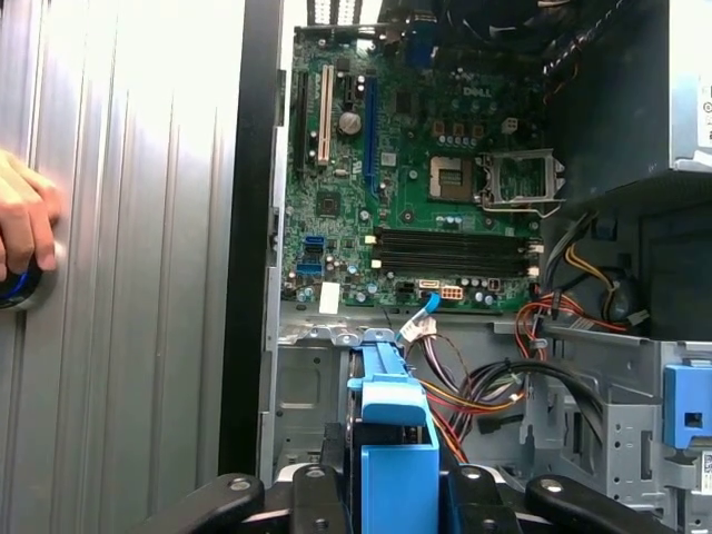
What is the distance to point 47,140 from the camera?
38.8 cm

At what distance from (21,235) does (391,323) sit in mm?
303

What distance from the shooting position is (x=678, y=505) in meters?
0.257

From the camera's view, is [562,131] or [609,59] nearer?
[609,59]

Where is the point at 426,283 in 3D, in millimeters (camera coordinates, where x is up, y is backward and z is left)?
(-9, -387, -62)

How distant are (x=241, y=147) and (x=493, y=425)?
330 mm

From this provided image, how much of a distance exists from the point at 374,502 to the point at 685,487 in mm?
237

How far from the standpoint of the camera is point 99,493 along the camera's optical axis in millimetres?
378

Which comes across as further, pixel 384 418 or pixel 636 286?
pixel 636 286

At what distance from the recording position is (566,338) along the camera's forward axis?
1.157 ft

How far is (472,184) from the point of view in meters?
0.401

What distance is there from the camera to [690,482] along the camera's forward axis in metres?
0.250

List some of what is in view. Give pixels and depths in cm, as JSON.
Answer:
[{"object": "disk", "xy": [391, 418], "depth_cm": 12.3}]

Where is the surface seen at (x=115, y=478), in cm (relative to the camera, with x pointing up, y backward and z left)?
(-18.0, -38.0, 21.0)

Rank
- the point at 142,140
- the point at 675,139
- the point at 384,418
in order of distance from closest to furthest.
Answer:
the point at 384,418, the point at 675,139, the point at 142,140

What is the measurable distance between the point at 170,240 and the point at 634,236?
0.436 m

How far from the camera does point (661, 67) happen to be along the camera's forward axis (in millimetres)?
277

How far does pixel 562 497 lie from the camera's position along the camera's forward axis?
99 millimetres
